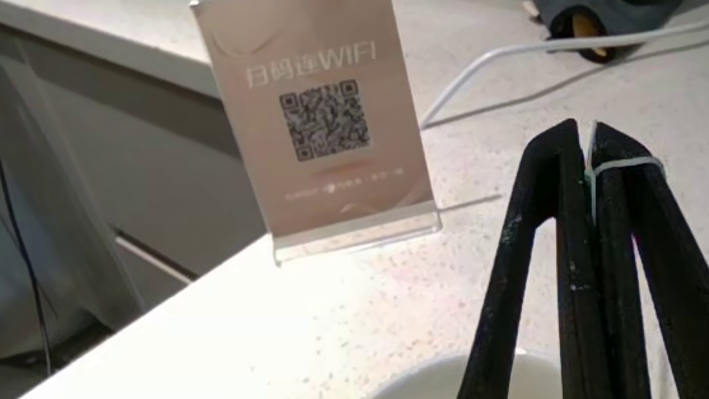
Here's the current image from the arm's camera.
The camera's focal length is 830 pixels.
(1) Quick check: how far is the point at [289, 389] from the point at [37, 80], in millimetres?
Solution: Around 950 mm
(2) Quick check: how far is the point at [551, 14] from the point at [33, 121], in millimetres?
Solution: Around 937 mm
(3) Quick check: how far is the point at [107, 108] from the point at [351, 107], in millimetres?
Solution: Around 706 mm
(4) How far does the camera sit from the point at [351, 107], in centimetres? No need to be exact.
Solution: Around 47 cm
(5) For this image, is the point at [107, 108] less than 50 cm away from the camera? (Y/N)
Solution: N
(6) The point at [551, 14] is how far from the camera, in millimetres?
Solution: Around 655 mm
